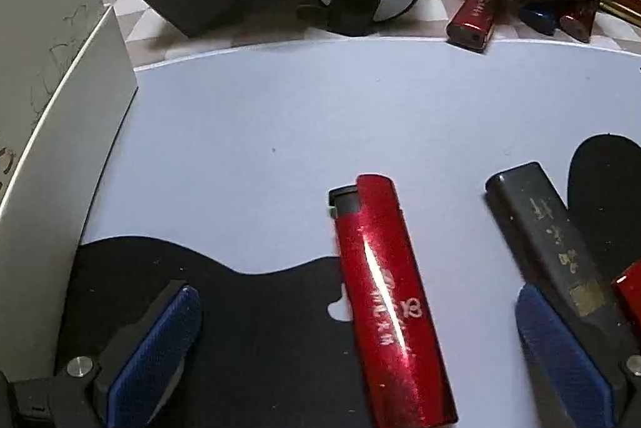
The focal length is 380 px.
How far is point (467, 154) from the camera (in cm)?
14.3
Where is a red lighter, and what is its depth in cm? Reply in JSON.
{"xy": [410, 396], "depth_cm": 8.6}
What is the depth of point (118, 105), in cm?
15.5
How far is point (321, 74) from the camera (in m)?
0.171
